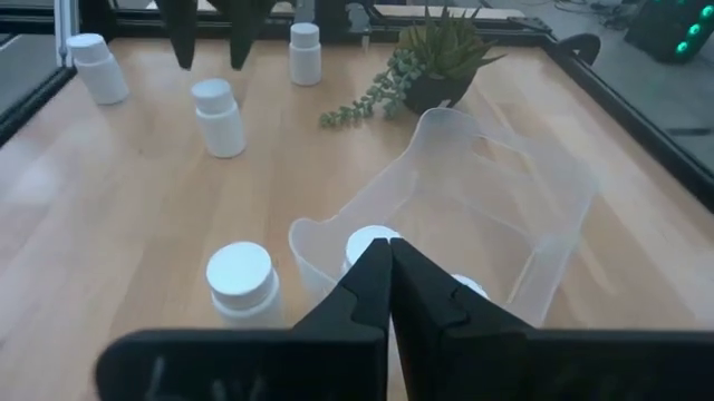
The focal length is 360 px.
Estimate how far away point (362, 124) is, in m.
0.43
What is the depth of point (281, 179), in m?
0.36
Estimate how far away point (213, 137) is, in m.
0.36
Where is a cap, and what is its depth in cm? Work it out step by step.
Pixel: (239, 269)
Opposite edges: (230, 244), (251, 306)
Span in the image = √((251 - 230)² + (306 - 244)²) = 65 px
Real span ≈ 3.9 cm
Distance from the camera = focal length · real span / span in the image = 360 · 3.9 / 65 = 21.6 cm
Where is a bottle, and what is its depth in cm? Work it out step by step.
Pixel: (95, 61)
Opposite edges: (81, 77), (114, 58)
Span in the image = √((114 - 81)² + (77 - 58)²) = 38 px
Real span ≈ 4.2 cm
Distance from the camera = focal length · real span / span in the image = 360 · 4.2 / 38 = 39.8 cm
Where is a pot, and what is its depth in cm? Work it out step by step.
Pixel: (435, 90)
Opposite edges: (406, 95), (466, 91)
Span in the image = √((466 - 406)² + (95 - 91)²) = 60 px
Real span ≈ 7.3 cm
Distance from the camera = focal length · real span / span in the image = 360 · 7.3 / 60 = 43.8 cm
